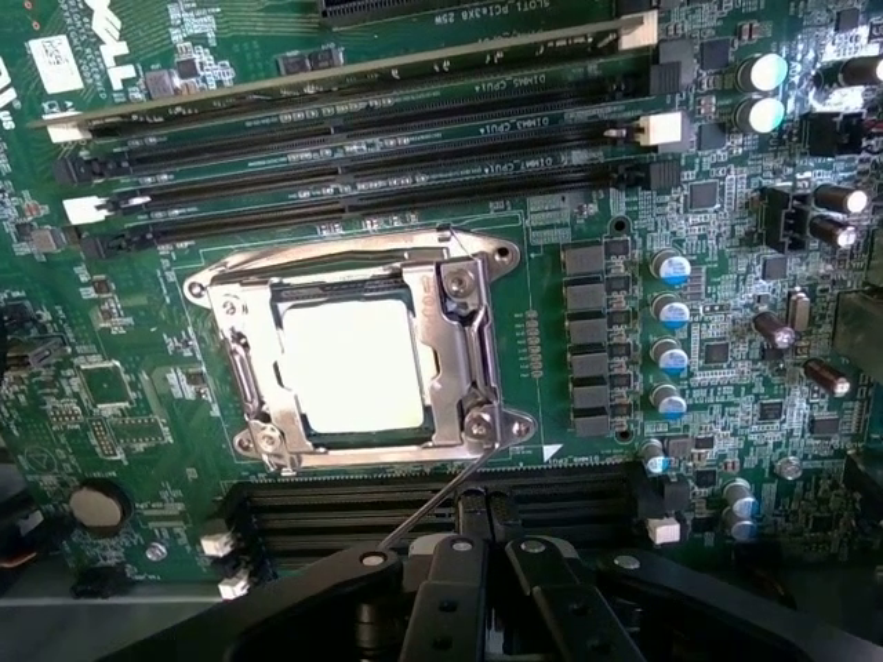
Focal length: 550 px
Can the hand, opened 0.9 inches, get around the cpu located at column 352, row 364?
No
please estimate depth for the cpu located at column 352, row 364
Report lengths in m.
0.165
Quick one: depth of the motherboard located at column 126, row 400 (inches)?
7.5
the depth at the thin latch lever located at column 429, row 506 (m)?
0.180
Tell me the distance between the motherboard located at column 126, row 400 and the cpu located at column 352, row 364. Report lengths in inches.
3.5
